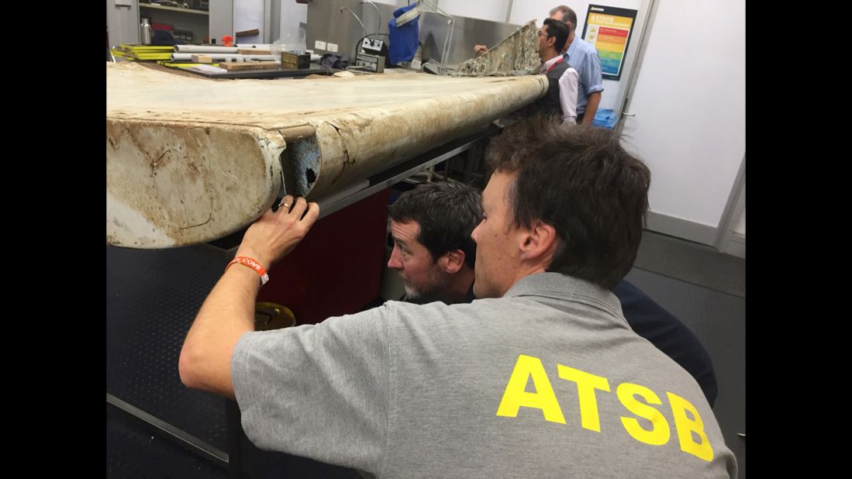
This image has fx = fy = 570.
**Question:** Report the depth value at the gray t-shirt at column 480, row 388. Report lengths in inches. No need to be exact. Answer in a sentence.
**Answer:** I'd say 24 inches.

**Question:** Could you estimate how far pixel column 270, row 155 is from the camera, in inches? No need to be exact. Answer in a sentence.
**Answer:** The camera is 26 inches from pixel column 270, row 155.

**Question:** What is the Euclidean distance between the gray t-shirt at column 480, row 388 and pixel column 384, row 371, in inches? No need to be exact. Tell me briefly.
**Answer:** Around 4 inches.

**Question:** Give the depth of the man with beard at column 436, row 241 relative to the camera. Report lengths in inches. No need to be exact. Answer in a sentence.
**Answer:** Its depth is about 45 inches.

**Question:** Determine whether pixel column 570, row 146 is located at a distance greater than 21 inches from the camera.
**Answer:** Yes.

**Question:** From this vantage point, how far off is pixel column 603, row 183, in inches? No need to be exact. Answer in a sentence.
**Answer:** Pixel column 603, row 183 sits about 30 inches away.

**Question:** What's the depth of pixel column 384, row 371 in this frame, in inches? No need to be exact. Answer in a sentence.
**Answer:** It's 25 inches away.

